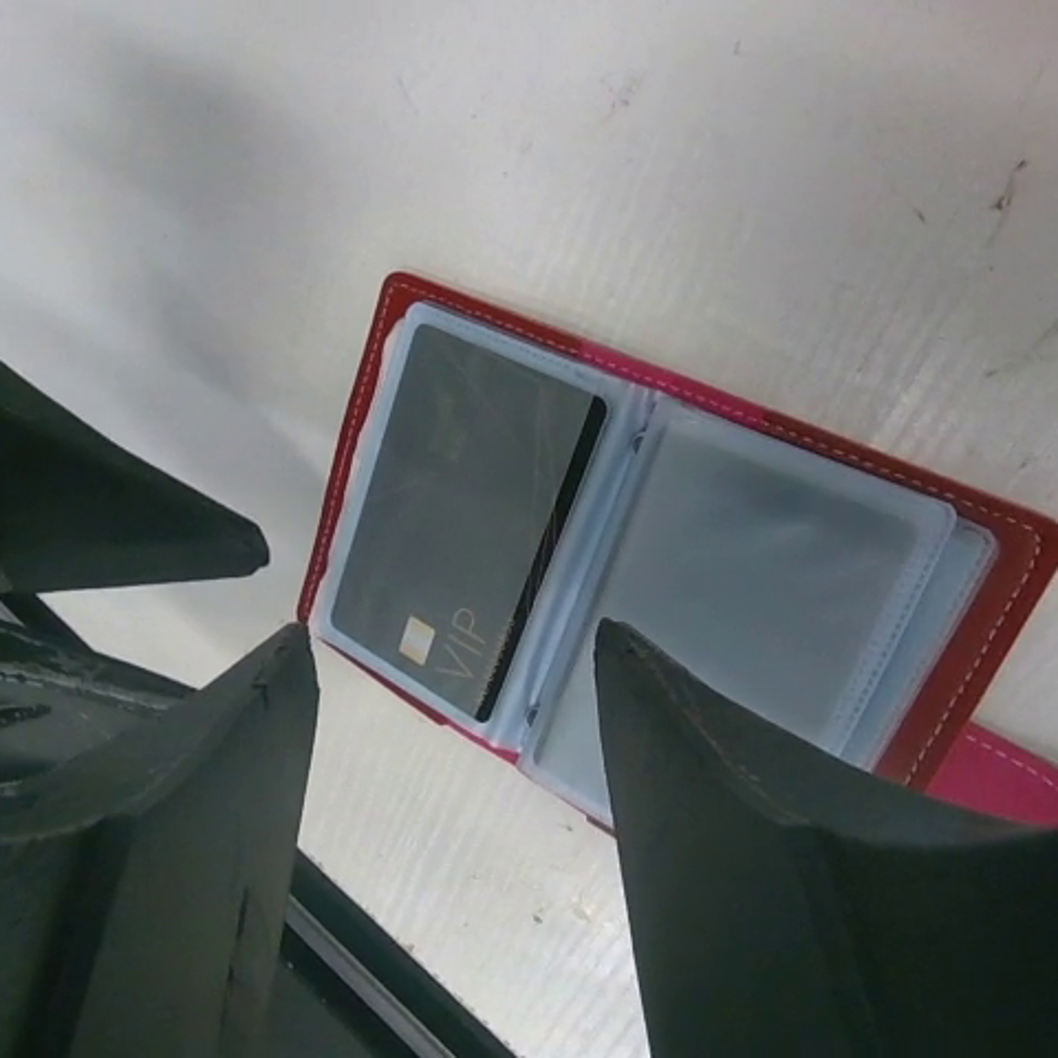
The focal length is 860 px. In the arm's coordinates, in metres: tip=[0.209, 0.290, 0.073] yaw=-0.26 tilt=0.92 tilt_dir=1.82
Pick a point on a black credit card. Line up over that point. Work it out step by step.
Black credit card: pixel (490, 441)
Spot straight below the gripper: (586, 595)
Gap right in the picture: about -0.026 m
Gap up in the picture: about 0.035 m
Picture right, in the arm's axes = (cos(yaw), sin(yaw)) = (cos(-0.26), sin(-0.26)) = (0.966, -0.257)
Picture up, in the arm's axes = (-sin(yaw), cos(yaw)) = (0.257, 0.966)
Move = gap right * picture right + gap up * picture up = -0.026 * (0.966, -0.257) + 0.035 * (0.257, 0.966) = (-0.016, 0.040) m
Goal = tip + move = (0.209, 0.290) + (-0.016, 0.040) = (0.193, 0.330) m
Length of the move = sqrt((-0.016)^2 + 0.040^2) = 0.043 m
Already lined up (within 0.02 m)? 0.043 >= 0.02, so no
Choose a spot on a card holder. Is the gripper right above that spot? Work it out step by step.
Card holder: pixel (534, 486)
Spot straight below the gripper: (586, 595)
Gap right in the picture: about -0.014 m
Gap up in the picture: about 0.024 m
Picture right, in the arm's axes = (cos(yaw), sin(yaw)) = (cos(-0.26), sin(-0.26)) = (0.966, -0.257)
Picture up, in the arm's axes = (-sin(yaw), cos(yaw)) = (0.257, 0.966)
Move = gap right * picture right + gap up * picture up = -0.014 * (0.966, -0.257) + 0.024 * (0.257, 0.966) = (-0.007, 0.027) m
Goal = tip + move = (0.209, 0.290) + (-0.007, 0.027) = (0.202, 0.317) m
Length of the move = sqrt((-0.007)^2 + 0.027^2) = 0.028 m
Lined up (within 0.02 m)? 0.028 >= 0.02, so no
